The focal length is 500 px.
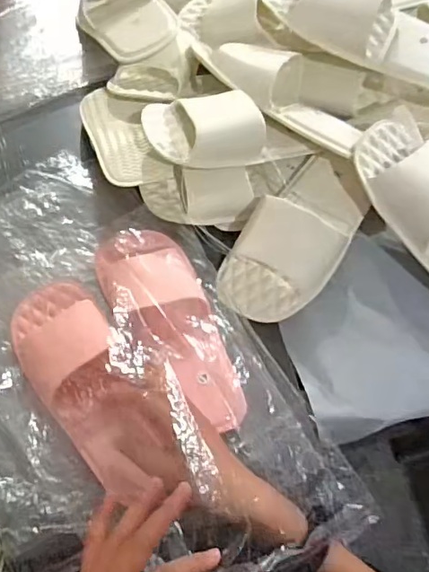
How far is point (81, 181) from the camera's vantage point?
58.6cm

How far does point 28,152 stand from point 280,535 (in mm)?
508

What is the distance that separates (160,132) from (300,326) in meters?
0.249

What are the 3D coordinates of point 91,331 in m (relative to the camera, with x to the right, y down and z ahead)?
(-0.127, 0.046, 0.487)

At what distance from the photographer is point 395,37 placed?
0.624 meters

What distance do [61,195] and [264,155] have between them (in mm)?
235

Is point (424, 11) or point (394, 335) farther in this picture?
point (424, 11)

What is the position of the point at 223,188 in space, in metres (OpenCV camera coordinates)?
(0.003, -0.108, 0.568)

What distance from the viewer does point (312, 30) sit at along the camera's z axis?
0.602 metres

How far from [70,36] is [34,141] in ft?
0.645

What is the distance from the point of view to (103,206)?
0.577 m

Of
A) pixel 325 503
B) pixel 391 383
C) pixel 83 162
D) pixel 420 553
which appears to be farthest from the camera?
pixel 420 553

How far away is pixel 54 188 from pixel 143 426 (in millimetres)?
324

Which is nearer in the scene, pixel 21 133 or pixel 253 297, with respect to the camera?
pixel 253 297

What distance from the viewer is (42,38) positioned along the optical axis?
0.698 meters

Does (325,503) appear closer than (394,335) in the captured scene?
Yes

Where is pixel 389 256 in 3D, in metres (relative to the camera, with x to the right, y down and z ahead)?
(0.181, -0.031, 0.584)

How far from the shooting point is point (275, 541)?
348 mm

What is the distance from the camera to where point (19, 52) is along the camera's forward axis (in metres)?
0.674

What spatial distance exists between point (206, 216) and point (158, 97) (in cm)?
15.5

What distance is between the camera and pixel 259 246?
550mm

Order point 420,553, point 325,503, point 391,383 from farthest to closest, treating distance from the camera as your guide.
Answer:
point 420,553 → point 391,383 → point 325,503

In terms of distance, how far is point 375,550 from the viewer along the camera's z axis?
1067mm
